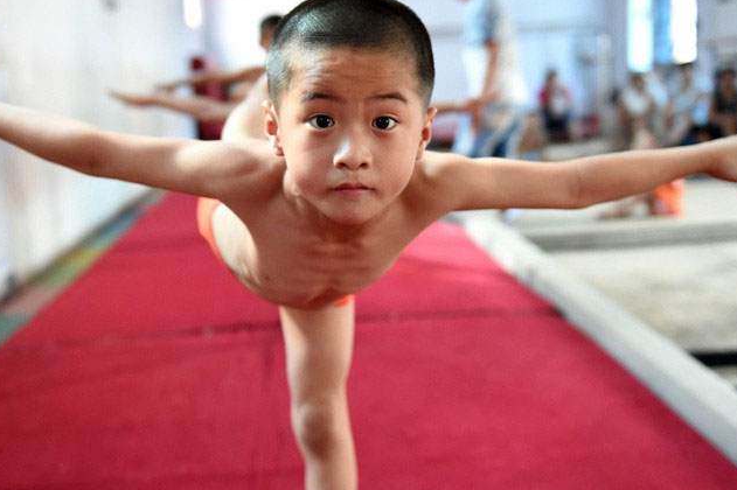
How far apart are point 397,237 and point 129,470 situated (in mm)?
962

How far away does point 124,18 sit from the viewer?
631 centimetres

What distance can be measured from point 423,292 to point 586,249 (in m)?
1.64

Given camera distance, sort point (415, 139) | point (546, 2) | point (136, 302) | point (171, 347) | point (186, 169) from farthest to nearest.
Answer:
point (546, 2)
point (136, 302)
point (171, 347)
point (186, 169)
point (415, 139)

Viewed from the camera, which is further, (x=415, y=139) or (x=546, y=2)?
(x=546, y=2)

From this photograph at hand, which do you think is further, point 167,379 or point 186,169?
point 167,379

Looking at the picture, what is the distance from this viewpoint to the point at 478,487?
171 cm

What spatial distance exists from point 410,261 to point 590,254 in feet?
3.90

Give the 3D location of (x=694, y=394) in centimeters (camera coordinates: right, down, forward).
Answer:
(82, 38, 199)

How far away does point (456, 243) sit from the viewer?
4.23 m

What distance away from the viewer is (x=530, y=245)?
148 inches

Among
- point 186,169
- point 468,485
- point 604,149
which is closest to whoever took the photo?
point 186,169

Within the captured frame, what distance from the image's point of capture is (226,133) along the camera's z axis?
72.2 inches

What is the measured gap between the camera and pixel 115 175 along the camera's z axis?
1.19 m

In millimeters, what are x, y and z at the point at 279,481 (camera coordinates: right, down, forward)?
(-197, 524, 1732)

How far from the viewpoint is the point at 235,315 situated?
2.91m

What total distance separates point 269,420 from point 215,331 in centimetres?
77

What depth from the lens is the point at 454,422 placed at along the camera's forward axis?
202 cm

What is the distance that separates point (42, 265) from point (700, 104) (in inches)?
291

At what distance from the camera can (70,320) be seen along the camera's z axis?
290 centimetres

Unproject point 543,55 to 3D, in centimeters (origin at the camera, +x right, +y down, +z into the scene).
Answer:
(261, -283, 1167)

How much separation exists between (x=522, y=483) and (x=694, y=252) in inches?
115

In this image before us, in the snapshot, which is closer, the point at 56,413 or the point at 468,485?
the point at 468,485
